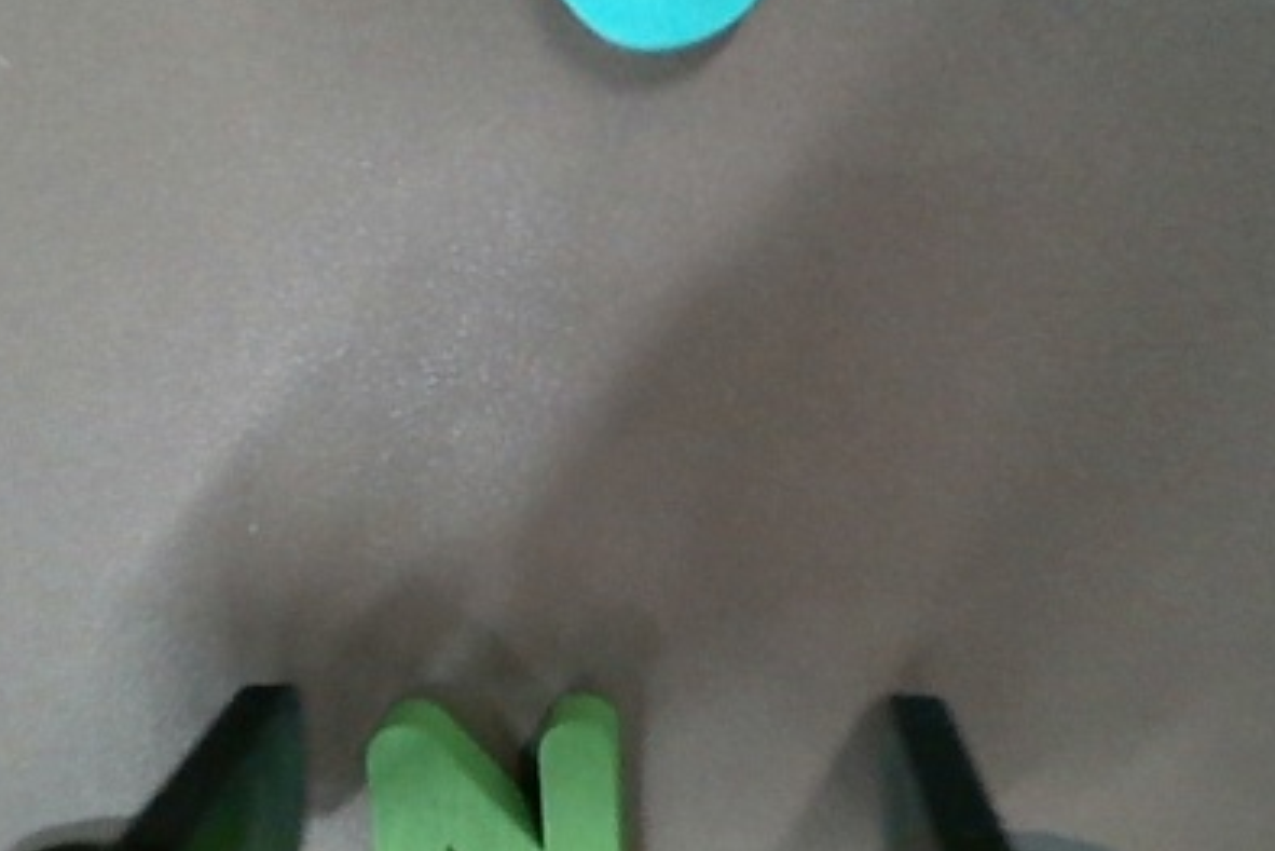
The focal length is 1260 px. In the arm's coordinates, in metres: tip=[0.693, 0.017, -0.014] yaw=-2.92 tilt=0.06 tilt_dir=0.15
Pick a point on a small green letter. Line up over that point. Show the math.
Small green letter: at (448, 807)
Going straight down, the gripper lands at: (591, 775)
Error right in the picture: about -0.014 m
Error up in the picture: about 0.005 m, after correcting for the viewing angle (in raw pixels, the point is below the landing spot)
Picture right, in the arm's axes = (cos(yaw), sin(yaw)) = (cos(-2.92), sin(-2.92)) = (-0.976, -0.220)
Picture up, in the arm's axes = (-sin(yaw), cos(yaw)) = (0.220, -0.976)
Move = error right * picture right + error up * picture up = -0.014 * (-0.976, -0.220) + 0.005 * (0.220, -0.976) = (0.015, -0.002) m
New position = tip + move = (0.693, 0.017) + (0.015, -0.002) = (0.708, 0.015) m
Distance to move = sqrt(0.015^2 + (-0.002)^2) = 0.015 m
Already lined up (within 0.02 m)? 0.015 < 0.02, so yes
